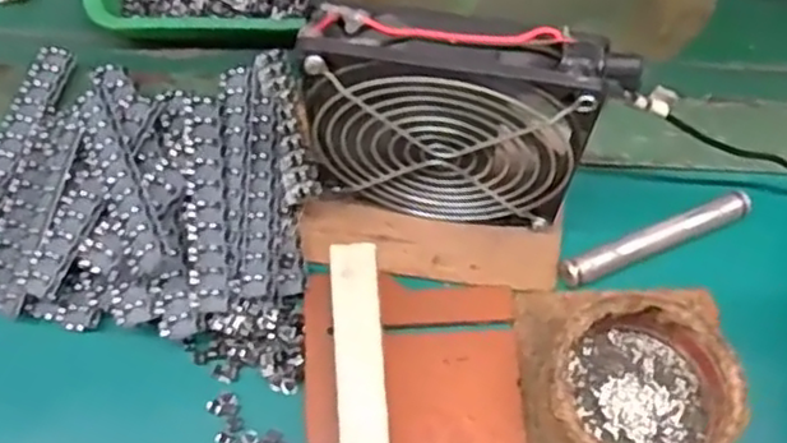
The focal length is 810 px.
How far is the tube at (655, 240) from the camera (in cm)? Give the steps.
Endpoints: (560, 279), (750, 200)
Actual size ≈ 10.3 cm
Apparent size = √((750 − 560)² + (279 − 200)²) = 206 px
Distance from the camera = focal length × actual size ÷ apparent size = 810 × 10.3 ÷ 206 = 40.5 cm
